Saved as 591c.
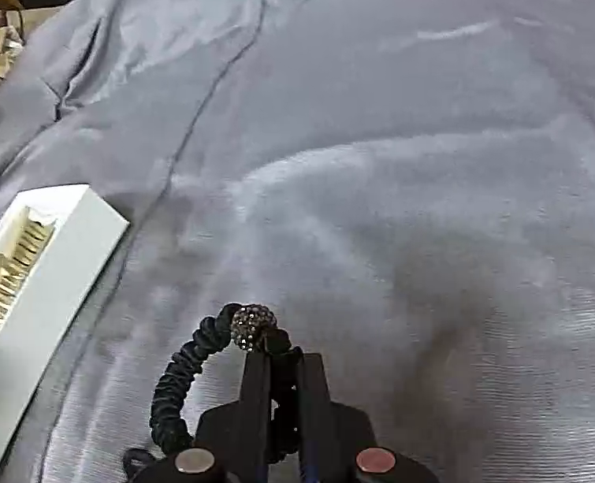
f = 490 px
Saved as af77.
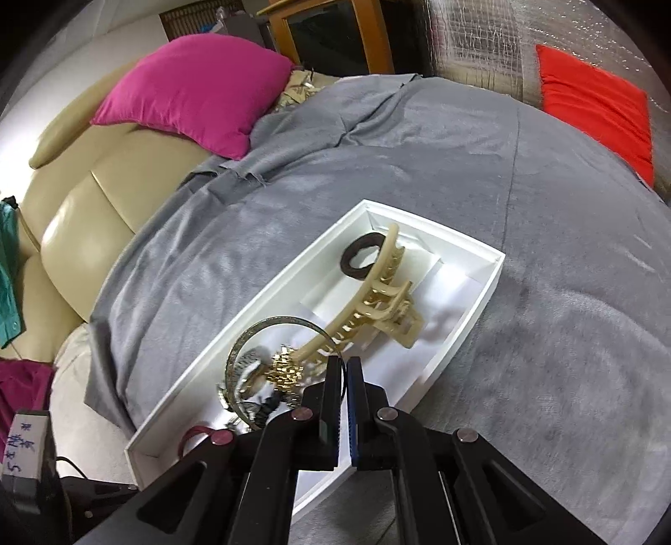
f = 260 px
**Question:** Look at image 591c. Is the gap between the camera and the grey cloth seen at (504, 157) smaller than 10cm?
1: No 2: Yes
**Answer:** 1

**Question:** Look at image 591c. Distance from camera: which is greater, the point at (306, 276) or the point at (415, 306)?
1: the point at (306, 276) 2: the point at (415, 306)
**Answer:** 1

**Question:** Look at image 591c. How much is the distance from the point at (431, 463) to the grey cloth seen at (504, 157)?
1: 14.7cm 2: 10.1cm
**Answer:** 1

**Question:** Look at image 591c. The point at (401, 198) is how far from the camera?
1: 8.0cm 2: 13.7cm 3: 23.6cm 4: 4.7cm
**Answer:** 3

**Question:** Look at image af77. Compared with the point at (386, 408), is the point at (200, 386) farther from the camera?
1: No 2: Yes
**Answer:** 2

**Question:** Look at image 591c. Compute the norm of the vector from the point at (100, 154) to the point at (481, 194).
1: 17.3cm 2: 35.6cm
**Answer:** 2

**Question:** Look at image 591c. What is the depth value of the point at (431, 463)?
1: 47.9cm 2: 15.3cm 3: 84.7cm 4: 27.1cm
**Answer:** 2

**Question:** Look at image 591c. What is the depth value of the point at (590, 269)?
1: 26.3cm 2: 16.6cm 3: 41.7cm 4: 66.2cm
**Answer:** 2

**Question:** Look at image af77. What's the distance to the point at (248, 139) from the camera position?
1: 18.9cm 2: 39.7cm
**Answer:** 2

